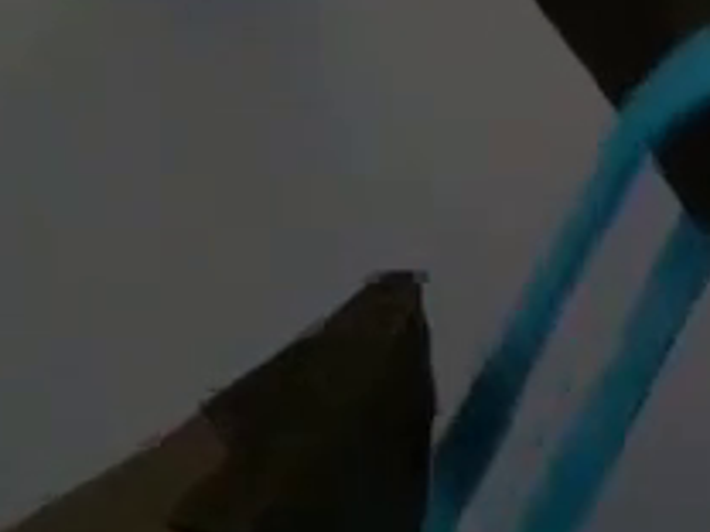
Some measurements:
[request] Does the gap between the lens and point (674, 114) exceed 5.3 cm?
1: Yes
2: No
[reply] 1
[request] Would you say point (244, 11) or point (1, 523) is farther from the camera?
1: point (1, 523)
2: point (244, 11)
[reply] 2
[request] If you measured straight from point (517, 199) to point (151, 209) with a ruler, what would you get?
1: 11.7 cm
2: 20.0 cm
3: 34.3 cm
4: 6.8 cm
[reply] 1
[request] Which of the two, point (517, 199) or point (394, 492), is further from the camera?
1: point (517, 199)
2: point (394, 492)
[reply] 1
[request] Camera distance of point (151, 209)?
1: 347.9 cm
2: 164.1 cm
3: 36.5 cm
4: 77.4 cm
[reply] 3
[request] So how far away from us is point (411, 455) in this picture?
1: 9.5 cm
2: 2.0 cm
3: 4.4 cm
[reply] 1
